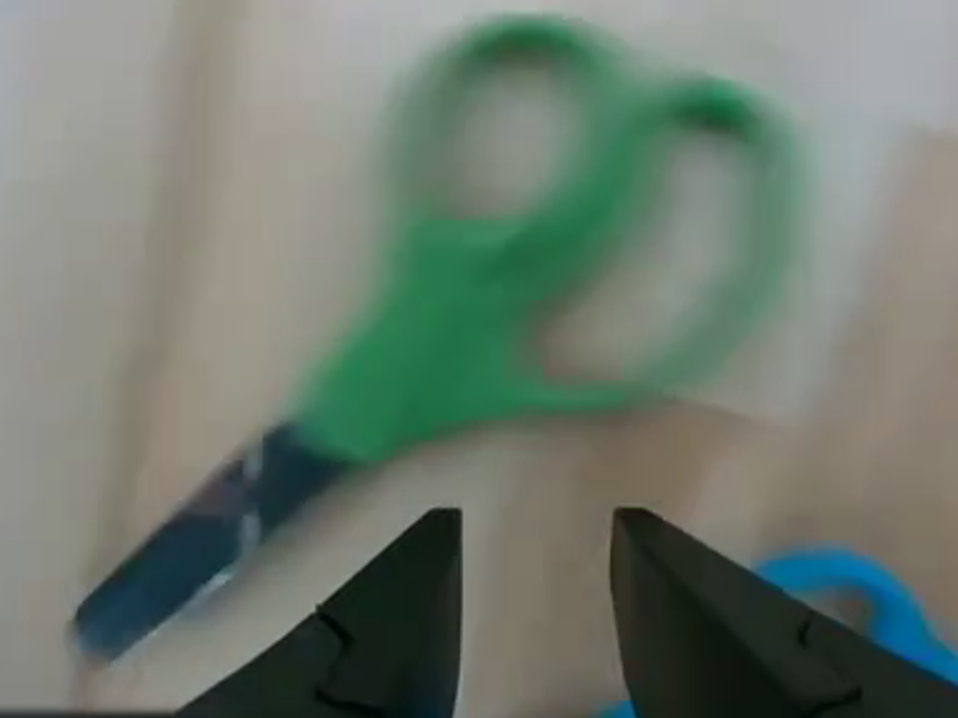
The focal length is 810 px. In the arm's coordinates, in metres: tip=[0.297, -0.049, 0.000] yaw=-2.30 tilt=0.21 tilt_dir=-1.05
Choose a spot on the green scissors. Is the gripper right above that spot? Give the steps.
Green scissors: at (489, 351)
Going straight down, the gripper lands at: (528, 504)
Offset right in the picture ≈ -0.006 m
Offset up in the picture ≈ 0.024 m
Picture right, in the arm's axes = (cos(yaw), sin(yaw)) = (cos(-2.30), sin(-2.30)) = (-0.666, -0.746)
Picture up, in the arm's axes = (-sin(yaw), cos(yaw)) = (0.746, -0.666)
Move = offset right × picture right + offset up × picture up = -0.006 × (-0.666, -0.746) + 0.024 × (0.746, -0.666) = (0.022, -0.012) m
New position = tip + move = (0.297, -0.049) + (0.022, -0.012) = (0.319, -0.061) m
Length of the move = √(0.022² + (-0.012)²) = 0.025 m
Lined up (within 0.02 m)? 0.025 ≥ 0.02, so no
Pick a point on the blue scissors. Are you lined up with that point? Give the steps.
Blue scissors: at (891, 611)
Going straight down, the gripper lands at: (528, 504)
Offset right in the picture ≈ 0.056 m
Offset up in the picture ≈ -0.016 m
Picture right, in the arm's axes = (cos(yaw), sin(yaw)) = (cos(-2.30), sin(-2.30)) = (-0.666, -0.746)
Picture up, in the arm's axes = (-sin(yaw), cos(yaw)) = (0.746, -0.666)
Move = offset right × picture right + offset up × picture up = 0.056 × (-0.666, -0.746) + (-0.016) × (0.746, -0.666) = (-0.049, -0.031) m
New position = tip + move = (0.297, -0.049) + (-0.049, -0.031) = (0.248, -0.080) m
Length of the move = √((-0.049)² + (-0.031)²) = 0.058 m
Lined up (within 0.02 m)? 0.058 ≥ 0.02, so no
